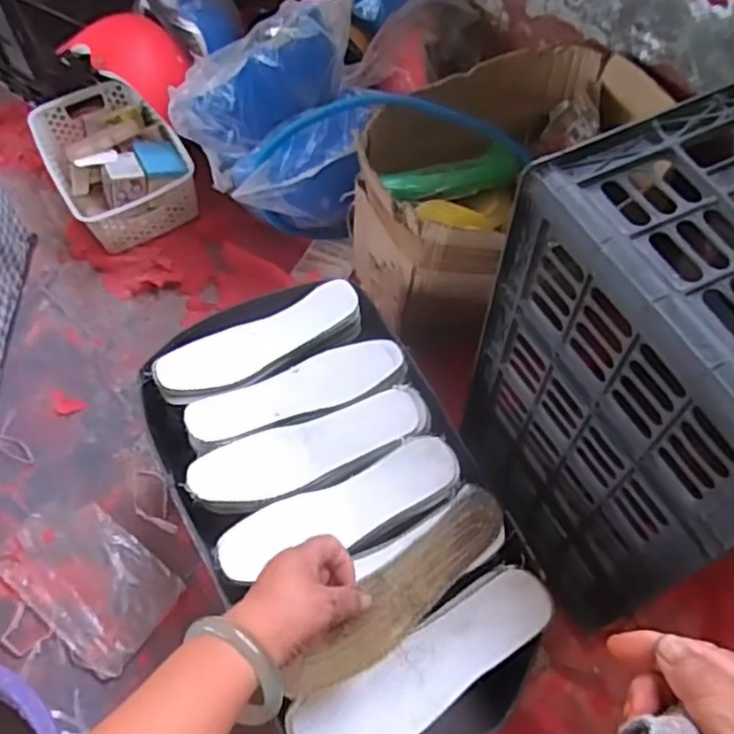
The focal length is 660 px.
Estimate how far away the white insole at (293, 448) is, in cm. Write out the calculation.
Edges: (188, 493), (428, 414)
Real span ≈ 24.8 cm
Span in the image = √((428 − 188)² + (493 − 414)²) = 253 px
Depth = focal length × real span / span in the image = 660 × 24.8 / 253 = 64.7 cm
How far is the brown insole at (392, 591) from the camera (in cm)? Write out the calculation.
Edges: (291, 698), (493, 497)
Real span ≈ 22.6 cm
Span in the image = √((493 − 291)² + (698 − 497)²) = 285 px
Depth = focal length × real span / span in the image = 660 × 22.6 / 285 = 52.3 cm
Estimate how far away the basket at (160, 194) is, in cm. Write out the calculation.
Edges: (79, 89), (154, 239)
Real span ≈ 27.1 cm
Span in the image = √((154 − 79)² + (239 − 89)²) = 168 px
Depth = focal length × real span / span in the image = 660 × 27.1 / 168 = 106.5 cm
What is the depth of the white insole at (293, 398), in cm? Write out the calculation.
Edges: (187, 433), (402, 354)
Real span ≈ 23.8 cm
Span in the image = √((402 − 187)² + (433 − 354)²) = 229 px
Depth = focal length × real span / span in the image = 660 × 23.8 / 229 = 68.6 cm
